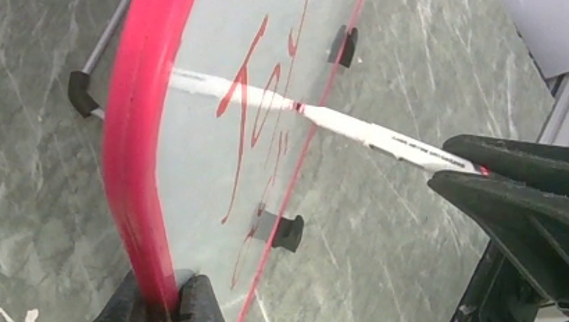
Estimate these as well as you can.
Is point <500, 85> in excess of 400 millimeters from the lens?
Yes
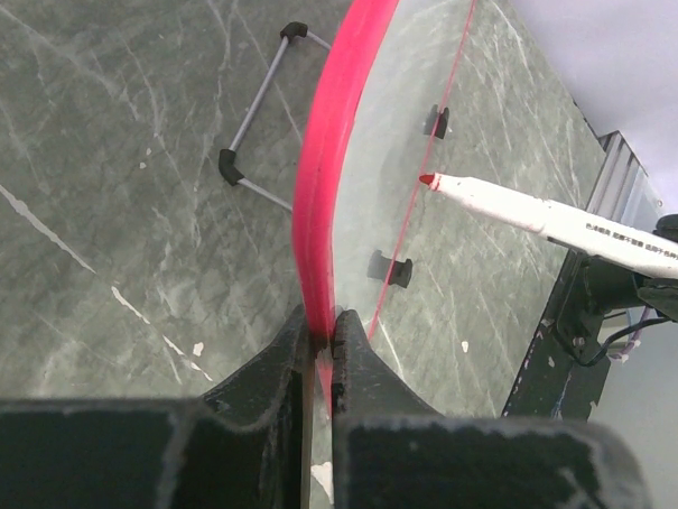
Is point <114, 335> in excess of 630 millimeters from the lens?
No
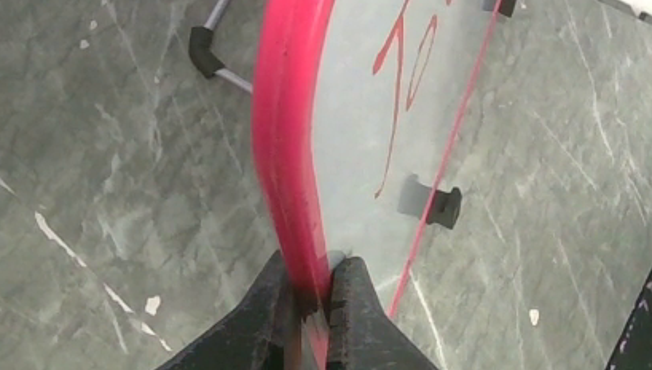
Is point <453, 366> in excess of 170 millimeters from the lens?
Yes
